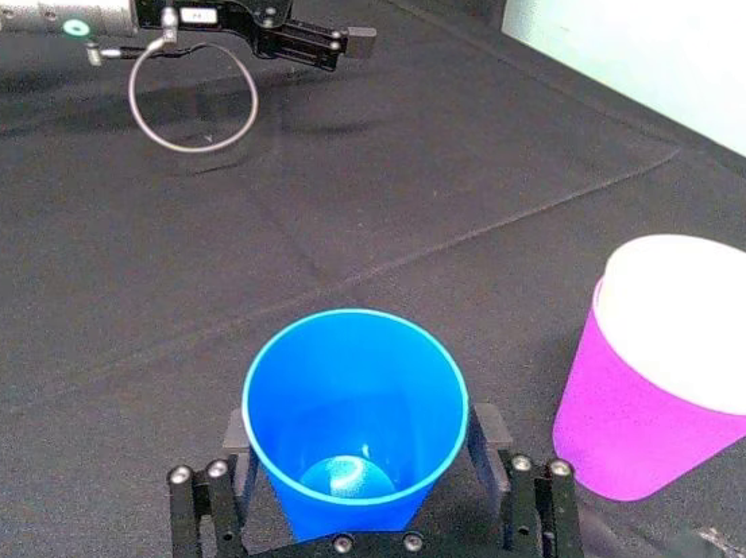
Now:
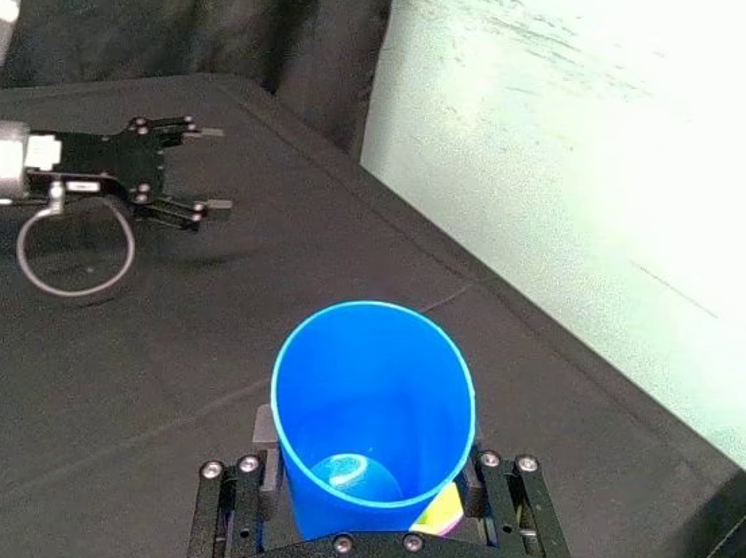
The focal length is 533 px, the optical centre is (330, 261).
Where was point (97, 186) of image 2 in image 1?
[215, 16]
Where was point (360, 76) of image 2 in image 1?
out of view
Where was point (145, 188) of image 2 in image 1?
[271, 11]
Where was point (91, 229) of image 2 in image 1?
[209, 101]
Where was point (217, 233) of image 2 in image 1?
[349, 102]
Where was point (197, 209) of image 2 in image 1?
[335, 37]
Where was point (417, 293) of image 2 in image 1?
[604, 159]
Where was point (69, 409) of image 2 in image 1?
[193, 270]
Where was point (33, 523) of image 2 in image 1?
[158, 385]
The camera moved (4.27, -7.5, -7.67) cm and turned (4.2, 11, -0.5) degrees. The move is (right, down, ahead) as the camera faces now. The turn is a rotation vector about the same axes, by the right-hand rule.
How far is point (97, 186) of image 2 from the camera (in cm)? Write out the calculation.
Same point in image 1: (215, 16)
Lens distortion: small
Without the rotation = (215, 16) rotated by (-4.2, -11, 0.5) degrees = (110, 47)
Parallax in y = 47 − 186 = -139 px
Pixels from centre = 47 − 261 = -214 px
Depth = (focal length × move down − pixels from centre × move ahead) / parallax = (533 × (-7.5) − (-214) × (-7.67)) / (-139) = (-3997.5 − 1641.38) / (-139) = -5638.88 / (-139) = 40.6 cm
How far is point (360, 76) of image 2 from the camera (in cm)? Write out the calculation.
Same point in image 1: out of view, so can't triangulate
Depth by eye ≈ 88.5 cm
